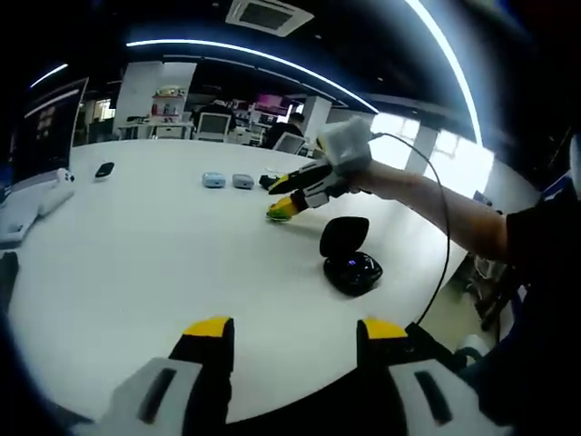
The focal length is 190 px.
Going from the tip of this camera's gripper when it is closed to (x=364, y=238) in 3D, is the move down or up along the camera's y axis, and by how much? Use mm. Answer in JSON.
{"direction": "up", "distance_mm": 37}

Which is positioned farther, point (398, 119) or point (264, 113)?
point (398, 119)

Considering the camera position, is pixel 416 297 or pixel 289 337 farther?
pixel 416 297

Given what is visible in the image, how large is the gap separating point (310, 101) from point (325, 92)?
0.758 m

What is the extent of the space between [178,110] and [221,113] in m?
1.446

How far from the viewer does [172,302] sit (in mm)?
133

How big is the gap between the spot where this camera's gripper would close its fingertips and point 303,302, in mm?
65

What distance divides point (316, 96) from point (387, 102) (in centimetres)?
245.9

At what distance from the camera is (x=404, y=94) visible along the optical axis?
2946 millimetres

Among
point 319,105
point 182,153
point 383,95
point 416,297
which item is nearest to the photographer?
point 416,297

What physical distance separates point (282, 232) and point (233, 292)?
0.142 meters

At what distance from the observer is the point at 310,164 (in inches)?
12.93

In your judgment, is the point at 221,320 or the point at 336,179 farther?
the point at 336,179

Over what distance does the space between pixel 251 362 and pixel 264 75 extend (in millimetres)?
6232

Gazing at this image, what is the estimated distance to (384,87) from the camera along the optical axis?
10.214 feet

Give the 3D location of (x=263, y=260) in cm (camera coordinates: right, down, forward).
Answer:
(-3.7, 3.6, 22.3)

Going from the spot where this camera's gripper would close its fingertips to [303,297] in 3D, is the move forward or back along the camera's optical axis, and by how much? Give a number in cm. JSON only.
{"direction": "forward", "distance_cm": 6.5}

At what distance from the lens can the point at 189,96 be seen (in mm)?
4277

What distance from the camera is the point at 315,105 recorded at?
17.653 feet

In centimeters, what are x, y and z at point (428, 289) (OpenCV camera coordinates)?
(23.4, 10.4, 26.2)

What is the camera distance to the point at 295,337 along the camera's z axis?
0.145 m

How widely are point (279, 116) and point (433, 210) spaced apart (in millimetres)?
3379

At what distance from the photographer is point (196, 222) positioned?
0.804 feet

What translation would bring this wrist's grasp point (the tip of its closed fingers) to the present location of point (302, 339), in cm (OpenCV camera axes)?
(0.9, 4.3, 2.1)

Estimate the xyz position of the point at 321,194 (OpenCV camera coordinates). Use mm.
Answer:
(40, -51, 275)

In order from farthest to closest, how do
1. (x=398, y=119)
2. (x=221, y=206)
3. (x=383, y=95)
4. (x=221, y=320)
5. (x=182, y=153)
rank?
(x=398, y=119)
(x=383, y=95)
(x=182, y=153)
(x=221, y=206)
(x=221, y=320)

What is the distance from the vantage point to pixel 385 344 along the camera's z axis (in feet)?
0.242
